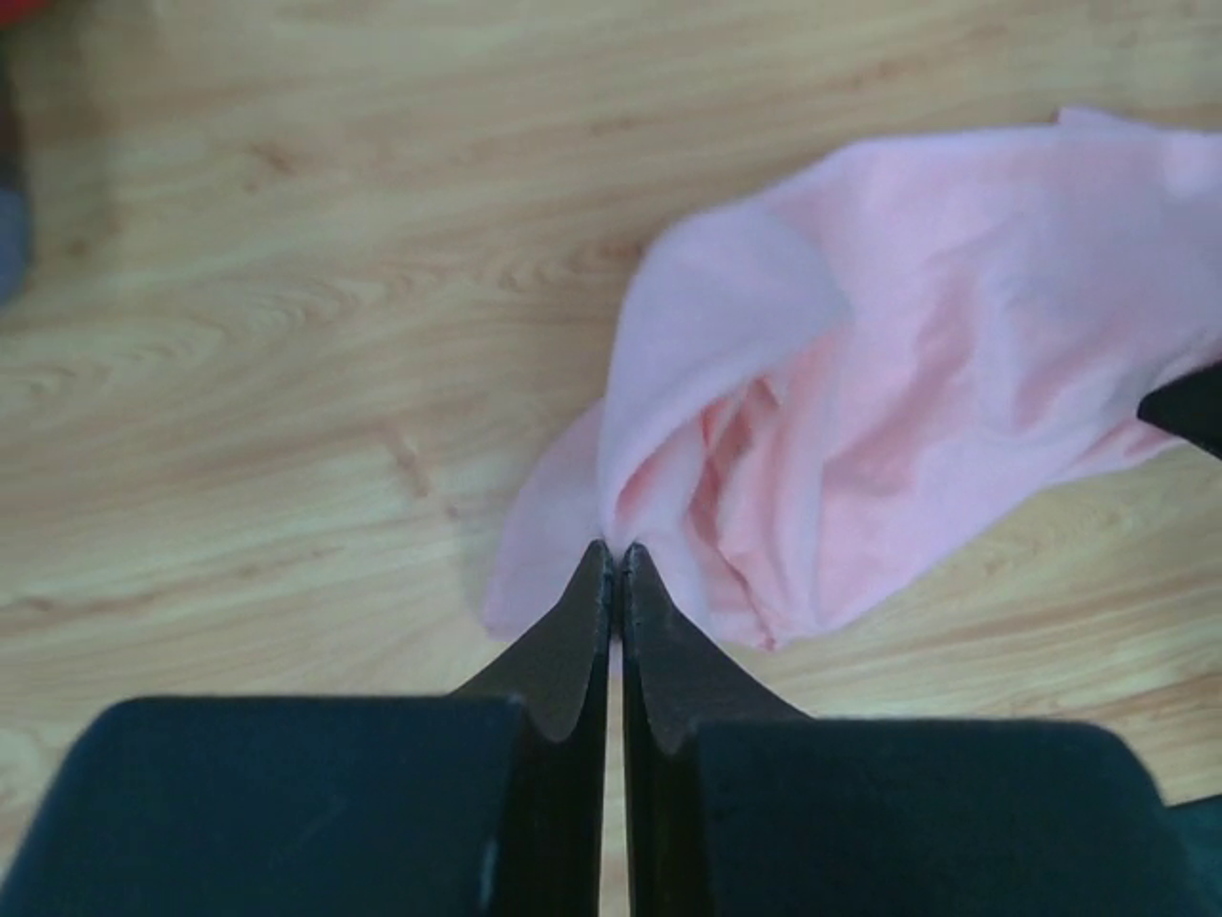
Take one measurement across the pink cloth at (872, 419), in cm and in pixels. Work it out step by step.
Actual span ≈ 21.4 cm
Edge pixels: (768, 189), (936, 560)
Span in the image = √((936 - 768)² + (560 - 189)²) = 407 px
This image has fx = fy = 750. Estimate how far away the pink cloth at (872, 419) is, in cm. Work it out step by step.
Distance from the camera = focal length × actual span / span in the image = 750 × 21.4 / 407 = 39.4 cm
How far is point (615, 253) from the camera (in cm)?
40.2
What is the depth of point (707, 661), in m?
0.088
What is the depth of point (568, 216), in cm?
40.0
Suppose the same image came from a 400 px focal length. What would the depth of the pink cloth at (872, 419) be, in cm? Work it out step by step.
Distance from the camera = focal length × actual span / span in the image = 400 × 21.4 / 407 = 21.0 cm
